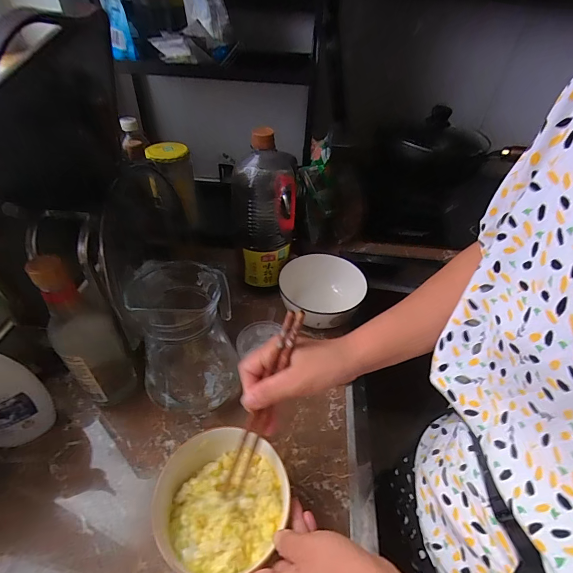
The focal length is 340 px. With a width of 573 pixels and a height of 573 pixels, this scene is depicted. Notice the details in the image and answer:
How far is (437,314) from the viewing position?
1.083ft

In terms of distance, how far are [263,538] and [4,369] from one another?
1.106 ft

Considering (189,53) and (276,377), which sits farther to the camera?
(189,53)

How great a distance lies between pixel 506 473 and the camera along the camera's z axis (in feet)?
0.83

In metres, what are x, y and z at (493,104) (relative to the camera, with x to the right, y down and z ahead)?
(0.647, -0.568, 1.058)

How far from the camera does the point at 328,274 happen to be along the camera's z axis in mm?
650

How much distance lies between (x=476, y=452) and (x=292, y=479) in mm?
228

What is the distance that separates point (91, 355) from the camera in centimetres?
42.1

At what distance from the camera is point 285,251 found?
609 millimetres

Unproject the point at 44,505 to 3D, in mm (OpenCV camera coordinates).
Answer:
(-285, 258, 399)

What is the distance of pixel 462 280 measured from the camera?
34.0 cm

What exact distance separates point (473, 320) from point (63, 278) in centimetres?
40.5

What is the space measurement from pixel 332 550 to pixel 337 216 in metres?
0.61

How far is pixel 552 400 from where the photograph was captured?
0.22 metres

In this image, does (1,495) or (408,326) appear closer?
(408,326)

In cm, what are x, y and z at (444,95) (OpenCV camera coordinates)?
(46.8, -56.6, 100.4)

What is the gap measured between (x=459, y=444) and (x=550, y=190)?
22.6 cm

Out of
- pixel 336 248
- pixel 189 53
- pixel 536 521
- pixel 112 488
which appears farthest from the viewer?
pixel 336 248

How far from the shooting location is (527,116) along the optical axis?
1098mm

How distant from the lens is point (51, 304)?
367 millimetres

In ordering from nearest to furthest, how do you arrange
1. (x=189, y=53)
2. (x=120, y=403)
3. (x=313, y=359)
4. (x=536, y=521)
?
(x=536, y=521) → (x=313, y=359) → (x=120, y=403) → (x=189, y=53)

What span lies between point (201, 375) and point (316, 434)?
0.20 m

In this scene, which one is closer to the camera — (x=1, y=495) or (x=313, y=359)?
(x=313, y=359)
